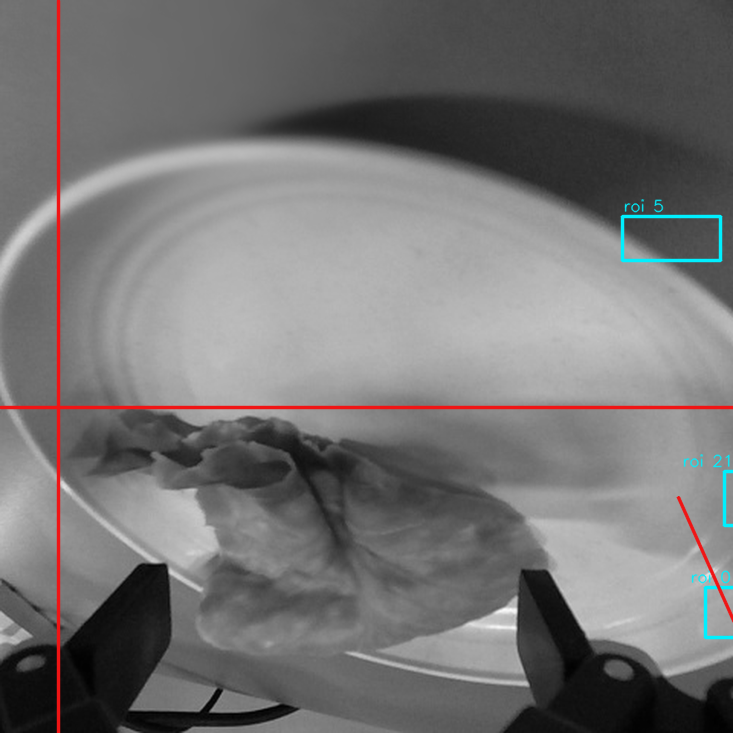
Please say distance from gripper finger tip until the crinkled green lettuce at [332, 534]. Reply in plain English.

Distance is 19mm.

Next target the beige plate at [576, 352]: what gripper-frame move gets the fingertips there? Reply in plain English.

Travel 49mm right, 70mm up and 40mm back.

